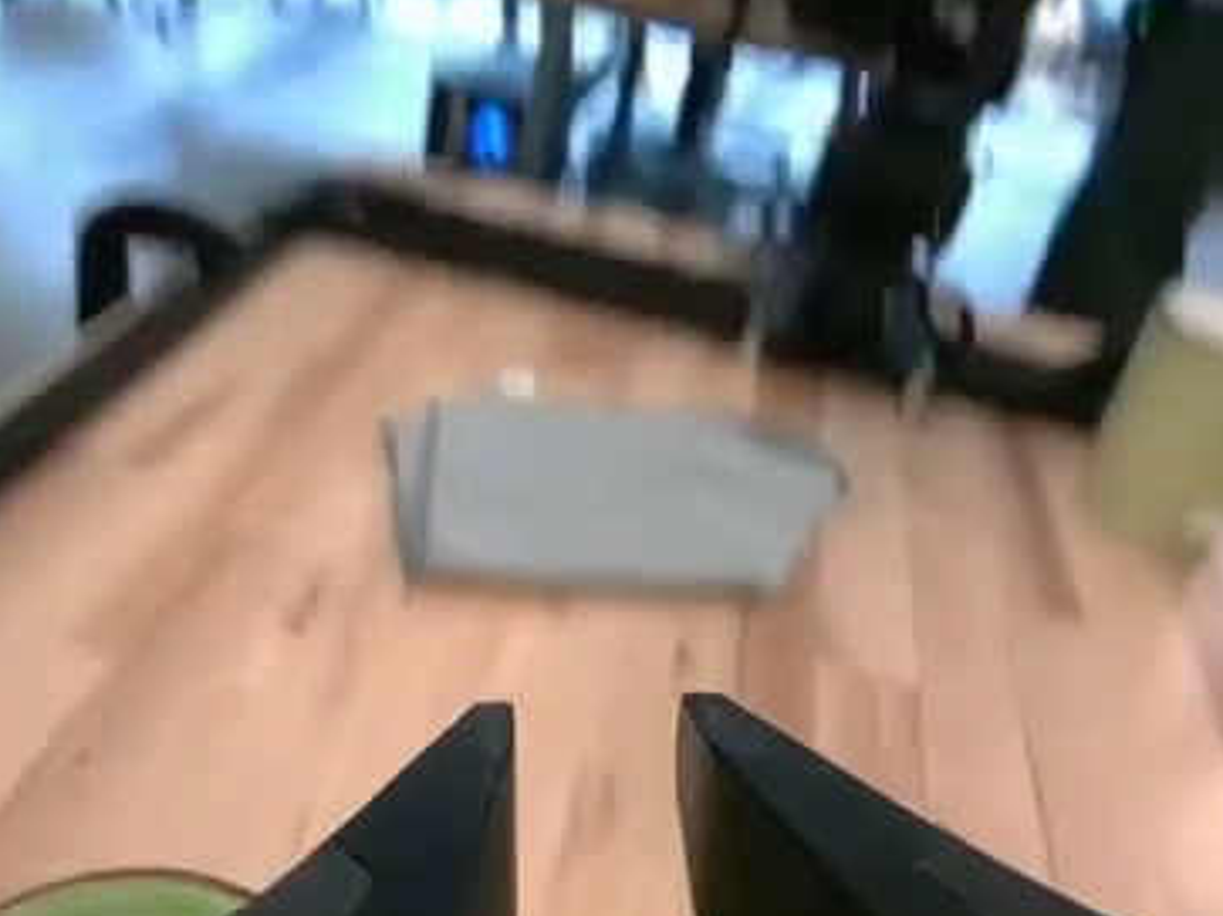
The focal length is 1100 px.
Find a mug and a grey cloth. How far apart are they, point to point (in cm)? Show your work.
Mug: pixel (1217, 437), depth ≈ 56.1 cm
Grey cloth: pixel (552, 495), depth ≈ 52.5 cm
Gap across the image ≈ 34.8 cm
Depth gap = 56.1 - 52.5 = 3.6 cm
Straight-line distance = √(gap across the image² + depth gap²) = √(34.8² + 3.6²) = 35.0 cm
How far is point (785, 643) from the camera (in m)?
0.482
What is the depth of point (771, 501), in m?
0.554
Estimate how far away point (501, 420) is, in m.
0.567
